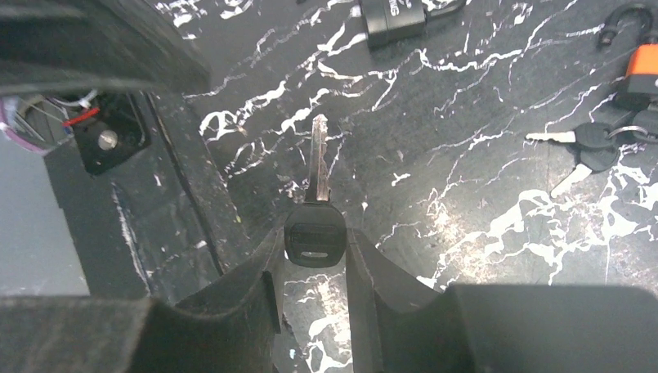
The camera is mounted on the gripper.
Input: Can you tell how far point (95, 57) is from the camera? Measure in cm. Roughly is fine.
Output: About 10 centimeters
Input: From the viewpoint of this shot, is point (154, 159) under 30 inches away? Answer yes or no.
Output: Yes
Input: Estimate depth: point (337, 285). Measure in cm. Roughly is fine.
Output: About 27 centimeters
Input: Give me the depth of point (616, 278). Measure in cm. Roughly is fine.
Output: About 24 centimeters
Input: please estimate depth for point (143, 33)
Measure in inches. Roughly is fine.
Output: About 4 inches
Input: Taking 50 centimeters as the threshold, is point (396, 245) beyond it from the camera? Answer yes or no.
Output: No
